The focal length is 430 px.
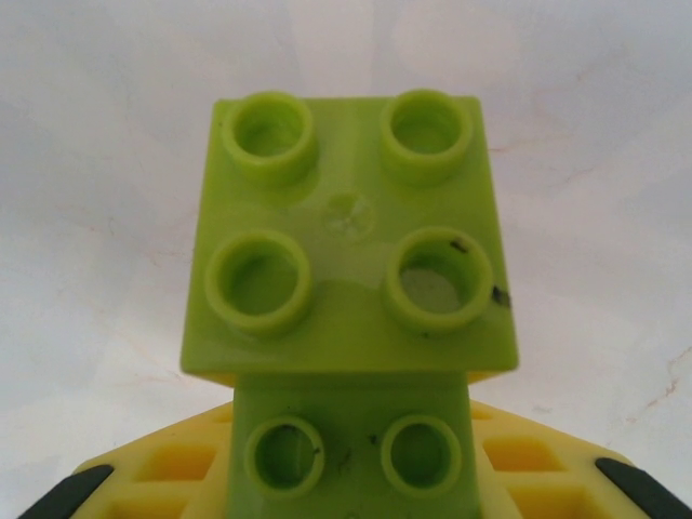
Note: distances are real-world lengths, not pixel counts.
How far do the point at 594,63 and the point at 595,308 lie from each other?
104 millimetres

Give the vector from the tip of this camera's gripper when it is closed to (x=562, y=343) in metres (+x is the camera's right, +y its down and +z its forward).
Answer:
(0.079, -0.003, 0.064)

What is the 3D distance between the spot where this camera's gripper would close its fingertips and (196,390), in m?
0.088

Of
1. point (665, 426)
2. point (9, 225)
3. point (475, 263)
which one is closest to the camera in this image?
point (475, 263)

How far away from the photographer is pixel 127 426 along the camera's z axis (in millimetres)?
157

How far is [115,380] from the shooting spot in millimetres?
160

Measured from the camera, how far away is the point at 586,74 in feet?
0.583

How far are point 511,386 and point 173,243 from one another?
0.141 metres

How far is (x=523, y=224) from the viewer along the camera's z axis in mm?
166

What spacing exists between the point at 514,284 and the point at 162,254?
138mm

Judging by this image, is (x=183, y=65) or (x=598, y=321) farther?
(x=183, y=65)

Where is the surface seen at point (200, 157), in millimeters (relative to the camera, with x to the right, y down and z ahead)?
(-61, -42, 176)

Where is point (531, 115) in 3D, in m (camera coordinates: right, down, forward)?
(0.077, -0.060, 0.175)

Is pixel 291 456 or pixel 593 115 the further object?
pixel 593 115

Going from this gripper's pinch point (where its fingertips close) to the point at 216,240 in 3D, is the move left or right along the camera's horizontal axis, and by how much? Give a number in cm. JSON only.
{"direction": "left", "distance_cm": 1.9}

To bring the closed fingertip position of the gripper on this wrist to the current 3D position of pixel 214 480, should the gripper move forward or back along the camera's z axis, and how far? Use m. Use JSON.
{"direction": "back", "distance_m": 0.035}

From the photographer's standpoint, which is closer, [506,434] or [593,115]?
[506,434]

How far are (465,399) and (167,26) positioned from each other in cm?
20.4

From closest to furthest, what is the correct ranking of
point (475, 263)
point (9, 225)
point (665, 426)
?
point (475, 263)
point (665, 426)
point (9, 225)

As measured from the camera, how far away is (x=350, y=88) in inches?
7.07

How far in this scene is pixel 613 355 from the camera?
0.156 meters

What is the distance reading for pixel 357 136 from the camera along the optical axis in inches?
2.41

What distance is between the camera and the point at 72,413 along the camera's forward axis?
159mm

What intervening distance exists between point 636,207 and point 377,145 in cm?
15.3

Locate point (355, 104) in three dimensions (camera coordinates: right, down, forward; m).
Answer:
(0.001, -0.023, 0.064)

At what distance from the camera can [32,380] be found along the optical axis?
16.1cm
